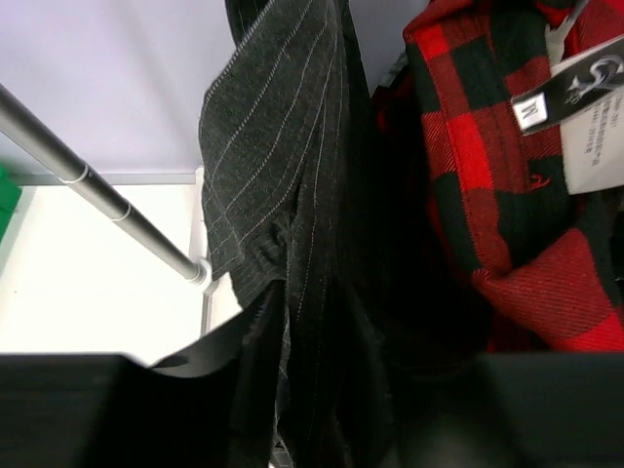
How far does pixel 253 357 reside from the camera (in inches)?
3.42

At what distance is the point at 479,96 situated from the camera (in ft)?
0.475

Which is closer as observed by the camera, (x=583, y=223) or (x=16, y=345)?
(x=583, y=223)

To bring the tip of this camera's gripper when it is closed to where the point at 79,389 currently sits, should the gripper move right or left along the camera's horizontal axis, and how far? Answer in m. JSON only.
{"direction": "left", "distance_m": 0.019}

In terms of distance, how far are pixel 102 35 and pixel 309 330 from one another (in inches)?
16.90

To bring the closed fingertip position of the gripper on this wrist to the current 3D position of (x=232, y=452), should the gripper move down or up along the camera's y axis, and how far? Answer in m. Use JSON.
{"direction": "down", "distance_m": 0.021}

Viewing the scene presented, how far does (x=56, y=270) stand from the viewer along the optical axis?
0.596 metres

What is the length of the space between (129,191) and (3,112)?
1.507 ft

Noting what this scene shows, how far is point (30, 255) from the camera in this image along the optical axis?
1.991 ft

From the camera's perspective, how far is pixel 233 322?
101mm

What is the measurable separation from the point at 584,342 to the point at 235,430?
86mm

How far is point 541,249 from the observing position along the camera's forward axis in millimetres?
114

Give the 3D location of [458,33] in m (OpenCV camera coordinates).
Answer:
(0.060, -0.086, 0.160)

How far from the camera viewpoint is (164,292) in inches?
22.64

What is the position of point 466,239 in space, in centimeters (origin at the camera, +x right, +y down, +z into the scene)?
(4.6, 0.0, 11.6)

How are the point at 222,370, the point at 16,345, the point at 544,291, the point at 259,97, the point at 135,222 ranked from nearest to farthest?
the point at 222,370 → the point at 544,291 → the point at 259,97 → the point at 135,222 → the point at 16,345

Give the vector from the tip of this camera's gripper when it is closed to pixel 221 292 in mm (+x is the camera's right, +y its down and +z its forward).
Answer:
(-139, 61, 422)

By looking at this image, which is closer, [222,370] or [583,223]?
[222,370]

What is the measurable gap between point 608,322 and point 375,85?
1.335ft

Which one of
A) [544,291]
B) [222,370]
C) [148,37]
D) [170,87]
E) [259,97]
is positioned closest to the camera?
[222,370]

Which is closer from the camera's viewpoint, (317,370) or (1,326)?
(317,370)

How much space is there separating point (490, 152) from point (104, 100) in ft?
1.686

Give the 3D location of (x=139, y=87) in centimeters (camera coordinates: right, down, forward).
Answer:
(-21.7, -18.6, 46.7)

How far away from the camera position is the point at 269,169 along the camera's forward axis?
121 millimetres

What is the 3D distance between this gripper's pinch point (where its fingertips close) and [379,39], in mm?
343

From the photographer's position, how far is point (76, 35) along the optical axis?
1.311 feet
